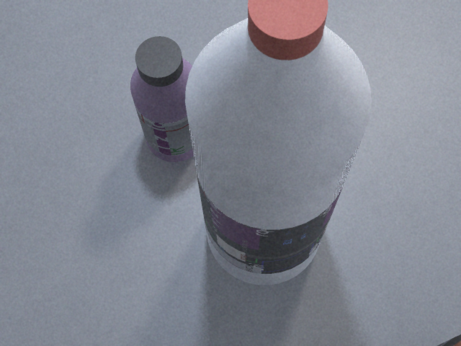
Tell me if the spot at (201, 74) is nearer to the camera than 20 centimeters. Format: JSON -> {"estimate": false}
Tell me if the bottle @ (162, 98) is nearer to the camera than 40 centimeters. Format: JSON -> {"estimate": false}
Tell me if the spot at (292, 171) is nearer to the camera than 10 centimeters. Format: JSON -> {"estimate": false}
Tell me if the spot at (305, 267) is nearer to the camera than 40 centimeters. Format: JSON -> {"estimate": false}
Tell me if the spot at (153, 132) is nearer to the camera than 130 centimeters. Format: JSON -> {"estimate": true}
